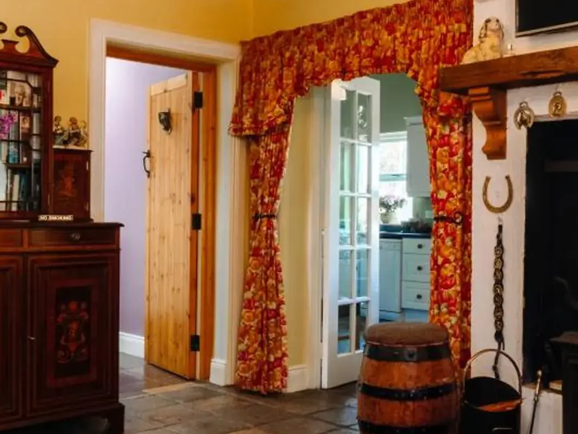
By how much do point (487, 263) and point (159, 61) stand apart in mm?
2604

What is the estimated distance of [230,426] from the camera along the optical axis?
4038 mm

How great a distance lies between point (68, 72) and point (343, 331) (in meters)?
2.27

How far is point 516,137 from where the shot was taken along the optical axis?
10.6ft

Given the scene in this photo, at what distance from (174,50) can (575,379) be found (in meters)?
3.11

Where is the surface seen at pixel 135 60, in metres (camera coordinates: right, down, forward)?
(-0.90, -0.94, 4.81)

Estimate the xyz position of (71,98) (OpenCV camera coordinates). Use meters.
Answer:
(-1.16, -0.64, 4.35)

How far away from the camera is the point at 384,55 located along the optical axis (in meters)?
3.98

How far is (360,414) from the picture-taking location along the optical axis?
10.7 ft

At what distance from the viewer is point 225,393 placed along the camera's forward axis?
15.7ft

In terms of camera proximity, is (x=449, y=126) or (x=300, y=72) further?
(x=300, y=72)

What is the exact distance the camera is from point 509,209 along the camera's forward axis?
10.6ft

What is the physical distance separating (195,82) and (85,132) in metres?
0.99

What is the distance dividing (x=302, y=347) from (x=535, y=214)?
214 cm

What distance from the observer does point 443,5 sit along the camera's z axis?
3.71m

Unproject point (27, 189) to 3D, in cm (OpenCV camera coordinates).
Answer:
(-129, -13, 406)

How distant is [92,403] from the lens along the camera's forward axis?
3.94m

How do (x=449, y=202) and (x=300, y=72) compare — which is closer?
(x=449, y=202)

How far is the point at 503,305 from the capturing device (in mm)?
3248

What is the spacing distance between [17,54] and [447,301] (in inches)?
95.7
